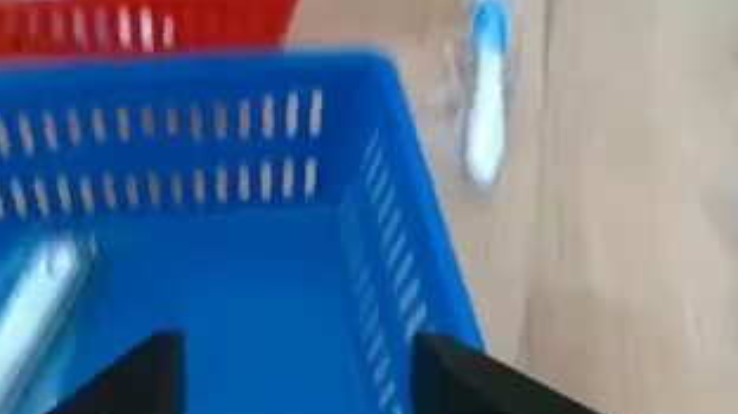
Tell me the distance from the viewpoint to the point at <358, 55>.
approximately 0.217 m
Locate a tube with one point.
<13, 332>
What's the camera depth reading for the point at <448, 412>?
approximately 0.093 m
